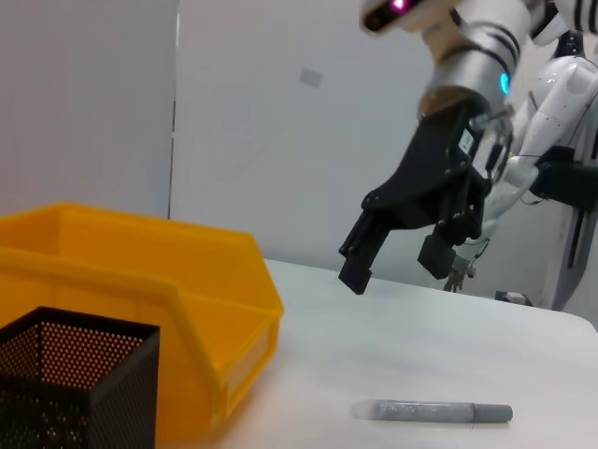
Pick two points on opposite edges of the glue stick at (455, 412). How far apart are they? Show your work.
Actual size ≈ 12.8 cm
Edge pixels: (350, 409), (512, 414)
Apparent size = √((512 − 350)² + (414 − 409)²) = 162 px
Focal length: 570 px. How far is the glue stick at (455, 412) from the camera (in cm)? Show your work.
Distance = focal length × actual size / apparent size = 570 × 12.8 / 162 = 45.0 cm
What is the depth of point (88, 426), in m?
0.243
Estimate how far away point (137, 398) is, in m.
0.289
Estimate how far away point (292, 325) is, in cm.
60.1
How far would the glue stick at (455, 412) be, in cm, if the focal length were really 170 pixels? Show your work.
Distance = focal length × actual size / apparent size = 170 × 12.8 / 162 = 13.4 cm
